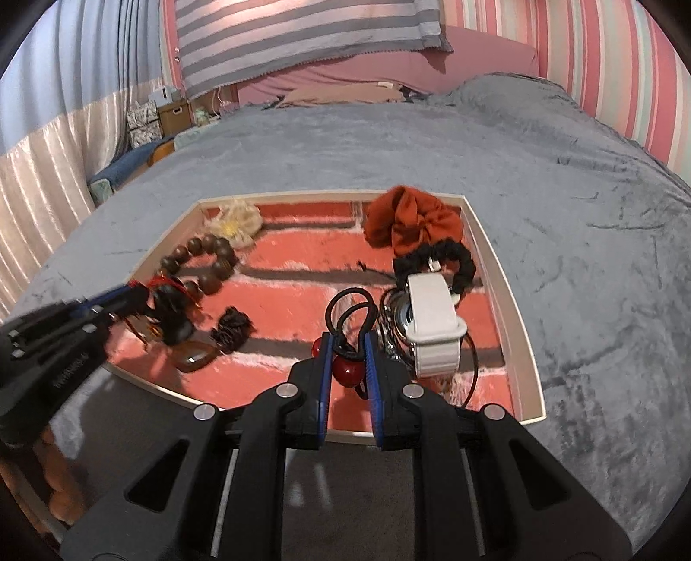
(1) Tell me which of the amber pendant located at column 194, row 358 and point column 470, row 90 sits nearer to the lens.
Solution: the amber pendant located at column 194, row 358
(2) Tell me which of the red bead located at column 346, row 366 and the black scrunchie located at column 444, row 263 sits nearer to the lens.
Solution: the red bead
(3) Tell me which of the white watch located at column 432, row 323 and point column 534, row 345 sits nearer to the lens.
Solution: the white watch located at column 432, row 323
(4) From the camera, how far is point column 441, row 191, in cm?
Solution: around 34.9 cm
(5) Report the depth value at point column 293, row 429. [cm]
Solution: around 6.4 cm
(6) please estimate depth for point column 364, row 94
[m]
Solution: around 1.189 m
